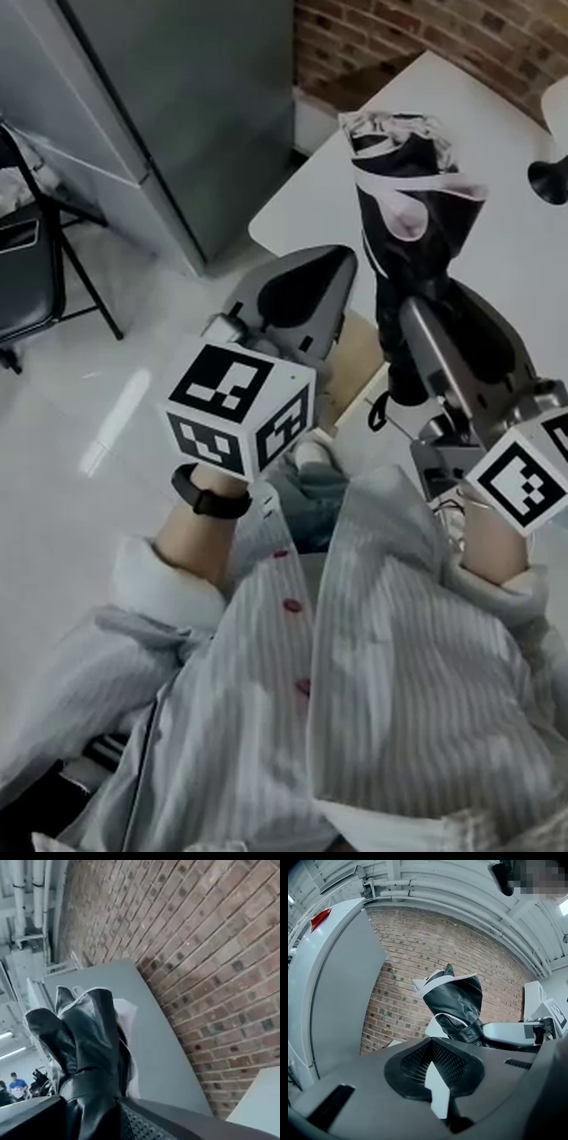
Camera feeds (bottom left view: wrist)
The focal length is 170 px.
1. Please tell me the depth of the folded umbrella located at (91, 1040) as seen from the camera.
10.1 cm
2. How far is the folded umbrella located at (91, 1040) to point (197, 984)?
71.8 cm
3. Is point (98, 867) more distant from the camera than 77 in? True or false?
false
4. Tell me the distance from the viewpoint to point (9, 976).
178.9 cm
